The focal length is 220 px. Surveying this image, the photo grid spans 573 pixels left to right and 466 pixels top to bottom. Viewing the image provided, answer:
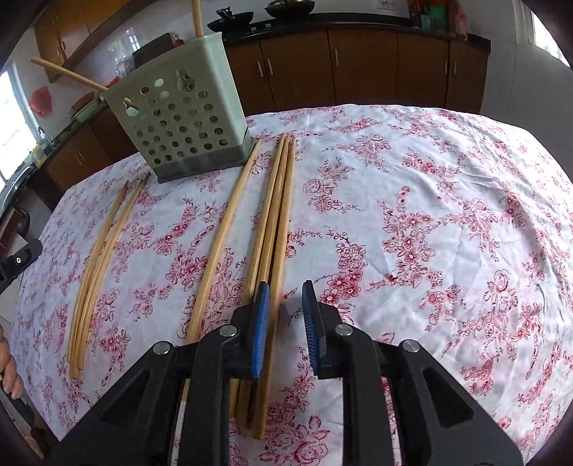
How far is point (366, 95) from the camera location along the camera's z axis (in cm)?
110.7

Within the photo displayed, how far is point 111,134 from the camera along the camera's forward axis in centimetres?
125.0

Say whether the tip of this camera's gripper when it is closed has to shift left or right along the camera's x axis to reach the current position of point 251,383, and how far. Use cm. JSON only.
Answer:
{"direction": "left", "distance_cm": 2.1}

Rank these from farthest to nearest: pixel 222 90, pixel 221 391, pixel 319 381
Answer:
1. pixel 222 90
2. pixel 319 381
3. pixel 221 391

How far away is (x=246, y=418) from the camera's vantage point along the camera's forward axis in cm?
9.0

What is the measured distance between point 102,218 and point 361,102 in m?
1.42

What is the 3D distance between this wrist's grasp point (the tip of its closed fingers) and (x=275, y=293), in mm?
9

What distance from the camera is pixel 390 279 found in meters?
0.13

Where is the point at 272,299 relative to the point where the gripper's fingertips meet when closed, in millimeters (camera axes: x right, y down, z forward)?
(-9, 4, 2)

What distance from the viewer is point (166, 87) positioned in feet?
0.48

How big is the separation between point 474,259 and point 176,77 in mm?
281

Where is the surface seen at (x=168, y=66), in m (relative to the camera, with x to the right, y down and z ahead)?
(-0.101, -0.143, 0.129)

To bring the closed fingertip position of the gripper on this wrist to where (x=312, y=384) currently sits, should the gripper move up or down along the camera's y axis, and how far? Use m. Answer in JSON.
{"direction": "down", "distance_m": 0.045}

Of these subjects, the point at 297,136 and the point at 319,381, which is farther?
the point at 297,136

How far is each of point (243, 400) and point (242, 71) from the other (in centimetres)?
140.0

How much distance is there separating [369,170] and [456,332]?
0.16 metres

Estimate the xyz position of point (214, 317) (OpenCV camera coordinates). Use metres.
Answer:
(-0.047, 0.055, 0.132)

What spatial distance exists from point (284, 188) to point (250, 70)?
48.68 inches

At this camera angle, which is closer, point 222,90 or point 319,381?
point 319,381

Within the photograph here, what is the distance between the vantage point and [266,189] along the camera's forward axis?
19.6cm

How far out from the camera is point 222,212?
189mm

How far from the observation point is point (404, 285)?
0.396 feet

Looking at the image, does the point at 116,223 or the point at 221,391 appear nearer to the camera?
the point at 221,391

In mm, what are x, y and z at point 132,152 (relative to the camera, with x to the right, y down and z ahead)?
(-1270, -668, 1420)

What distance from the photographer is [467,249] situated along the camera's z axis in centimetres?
12.2

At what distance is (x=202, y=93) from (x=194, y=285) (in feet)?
0.54

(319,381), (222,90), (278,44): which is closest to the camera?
(319,381)
